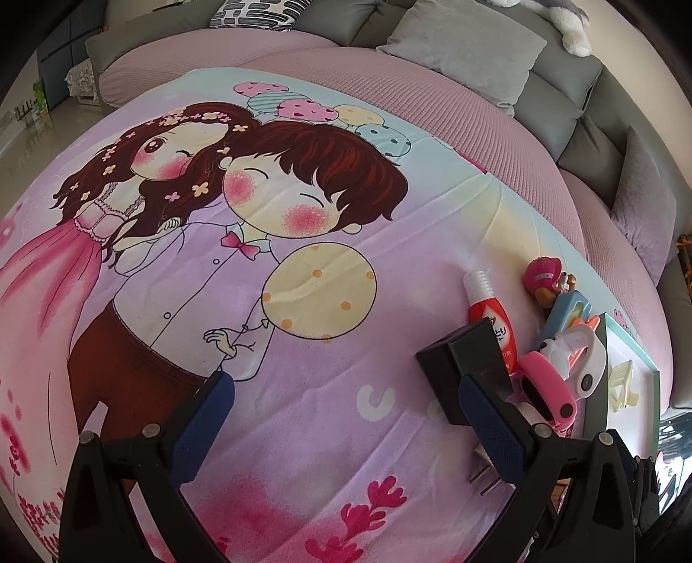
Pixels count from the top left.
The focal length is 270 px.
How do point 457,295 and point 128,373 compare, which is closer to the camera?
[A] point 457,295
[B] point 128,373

[B]

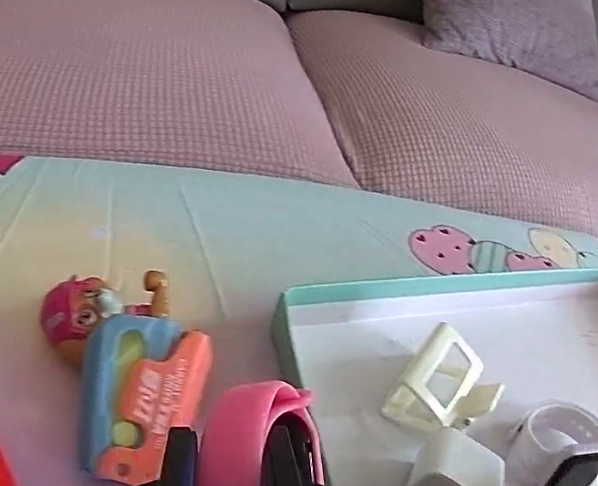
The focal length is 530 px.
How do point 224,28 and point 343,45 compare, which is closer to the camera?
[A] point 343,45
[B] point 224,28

[B]

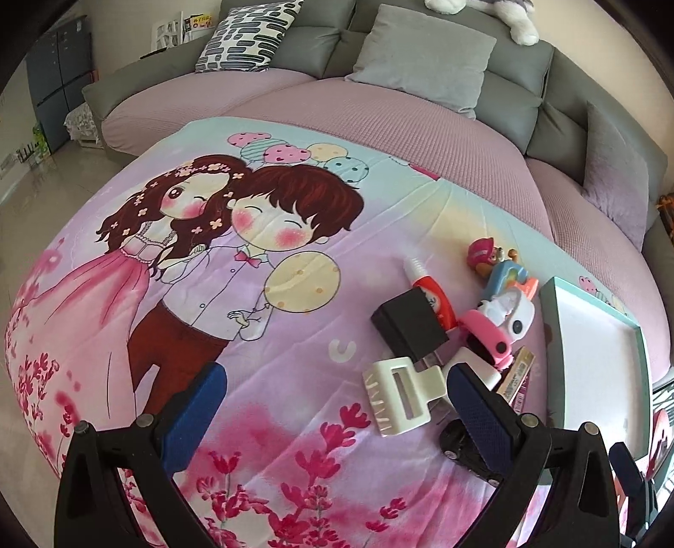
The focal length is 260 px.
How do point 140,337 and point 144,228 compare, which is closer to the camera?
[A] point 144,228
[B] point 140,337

[B]

